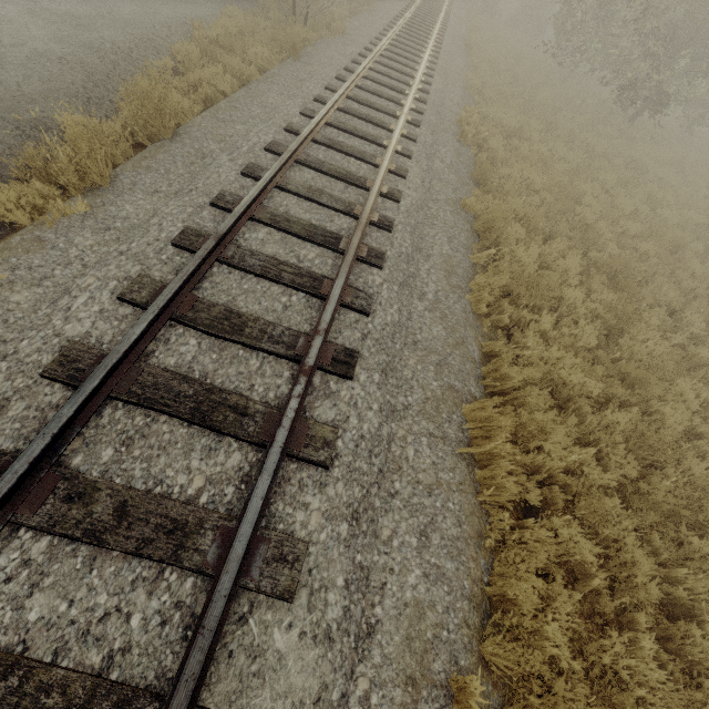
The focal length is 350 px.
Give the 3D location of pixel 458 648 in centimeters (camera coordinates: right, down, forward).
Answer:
(81, 229, 277)

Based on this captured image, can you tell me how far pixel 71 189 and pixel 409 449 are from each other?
5271 millimetres

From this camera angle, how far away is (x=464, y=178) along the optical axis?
26.8 ft

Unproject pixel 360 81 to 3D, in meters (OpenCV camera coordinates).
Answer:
(0.17, -7.46, 9.69)

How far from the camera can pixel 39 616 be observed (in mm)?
2131

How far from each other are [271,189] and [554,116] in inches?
608

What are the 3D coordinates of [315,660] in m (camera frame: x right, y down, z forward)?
(-0.26, 2.05, 2.37)

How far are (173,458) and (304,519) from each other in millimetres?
1156

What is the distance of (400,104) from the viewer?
9375 millimetres

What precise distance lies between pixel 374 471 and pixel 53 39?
11638mm

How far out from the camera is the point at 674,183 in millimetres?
13625

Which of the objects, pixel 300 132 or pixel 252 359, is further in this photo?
pixel 300 132

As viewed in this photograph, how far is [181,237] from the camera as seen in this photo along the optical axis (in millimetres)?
4234

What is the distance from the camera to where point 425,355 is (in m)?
4.50

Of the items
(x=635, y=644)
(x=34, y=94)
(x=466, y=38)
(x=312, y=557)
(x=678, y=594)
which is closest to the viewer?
(x=312, y=557)

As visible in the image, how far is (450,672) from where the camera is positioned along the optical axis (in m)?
2.65

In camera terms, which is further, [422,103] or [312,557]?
[422,103]

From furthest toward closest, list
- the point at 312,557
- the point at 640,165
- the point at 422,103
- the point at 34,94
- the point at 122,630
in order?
the point at 640,165 → the point at 422,103 → the point at 34,94 → the point at 312,557 → the point at 122,630

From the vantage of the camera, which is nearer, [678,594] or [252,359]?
[252,359]

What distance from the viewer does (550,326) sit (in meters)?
5.75

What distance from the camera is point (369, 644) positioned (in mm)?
2607

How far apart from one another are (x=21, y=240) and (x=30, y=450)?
9.32 ft
